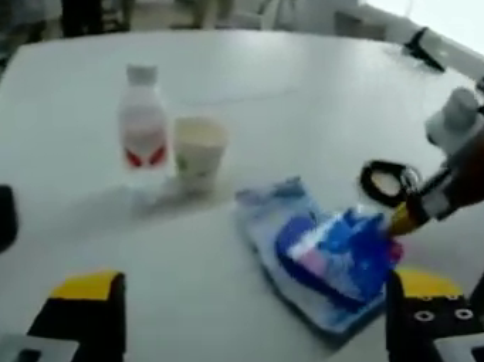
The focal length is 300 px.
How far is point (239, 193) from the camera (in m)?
0.38
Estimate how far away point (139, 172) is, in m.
0.32
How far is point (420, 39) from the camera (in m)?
1.60
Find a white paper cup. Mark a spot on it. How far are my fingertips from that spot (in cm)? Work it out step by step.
Where the fingertips would meet: pixel (251, 260), depth: about 12.4 cm
White paper cup: pixel (200, 138), depth: about 35.6 cm
Forward = object depth - fingertip depth = 35.6 - 12.4 = 23.2 cm
Right of the fingertips: about -6.5 cm
Down from the fingertips: about -5.8 cm
Distance = sqrt(forward^2 + right^2 + down^2) = sqrt(23.2^2 + (-6.5)^2 + (-5.8)^2) = 24.8 cm
